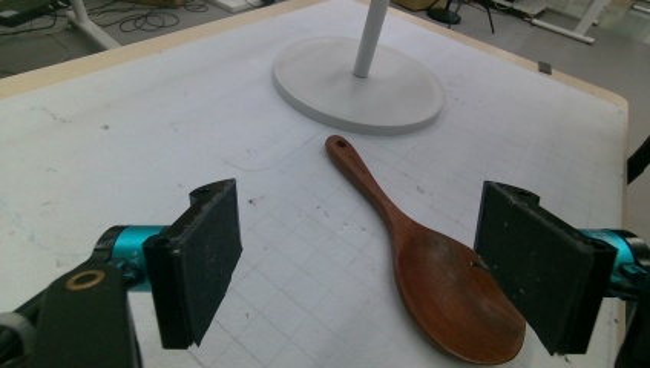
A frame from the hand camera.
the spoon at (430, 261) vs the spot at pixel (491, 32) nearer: the spoon at (430, 261)
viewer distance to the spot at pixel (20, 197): 23 cm
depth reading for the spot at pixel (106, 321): 5 cm
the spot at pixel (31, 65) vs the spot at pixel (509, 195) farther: the spot at pixel (31, 65)
